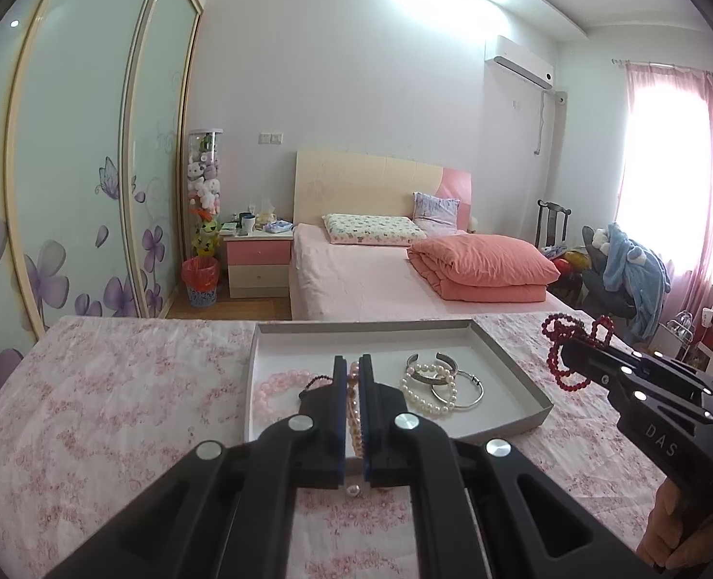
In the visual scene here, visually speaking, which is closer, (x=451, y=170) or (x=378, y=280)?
(x=378, y=280)

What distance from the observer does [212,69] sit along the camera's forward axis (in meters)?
1.543

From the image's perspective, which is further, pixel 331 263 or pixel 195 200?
pixel 195 200

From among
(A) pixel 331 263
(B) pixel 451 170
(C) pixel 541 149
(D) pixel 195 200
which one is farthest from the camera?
(C) pixel 541 149

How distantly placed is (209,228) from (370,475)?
2.108 meters

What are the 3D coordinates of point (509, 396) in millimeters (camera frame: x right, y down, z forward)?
(198, 137, 330)

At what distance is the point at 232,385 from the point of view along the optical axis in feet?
1.009

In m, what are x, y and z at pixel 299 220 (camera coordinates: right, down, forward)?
(-0.421, -0.514, 2.133)

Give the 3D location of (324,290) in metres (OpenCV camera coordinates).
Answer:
(-0.137, 0.005, 1.275)

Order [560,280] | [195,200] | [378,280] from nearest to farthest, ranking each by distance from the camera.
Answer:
[378,280], [195,200], [560,280]

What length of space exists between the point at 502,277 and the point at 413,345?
1036mm

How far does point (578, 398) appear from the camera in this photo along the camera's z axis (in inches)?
12.74

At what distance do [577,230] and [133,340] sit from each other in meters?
3.261

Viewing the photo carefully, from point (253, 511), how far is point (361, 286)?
4.272 ft

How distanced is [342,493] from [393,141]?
2.376 metres

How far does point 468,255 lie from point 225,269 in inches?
64.36

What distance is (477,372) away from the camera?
14.74 inches

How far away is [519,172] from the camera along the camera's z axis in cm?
252.8

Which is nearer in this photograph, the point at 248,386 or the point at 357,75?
the point at 248,386

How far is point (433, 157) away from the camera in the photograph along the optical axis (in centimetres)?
226.9

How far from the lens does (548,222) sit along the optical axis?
7.496ft

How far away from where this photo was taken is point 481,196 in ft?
8.312

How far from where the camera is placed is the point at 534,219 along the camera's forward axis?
2.807 m
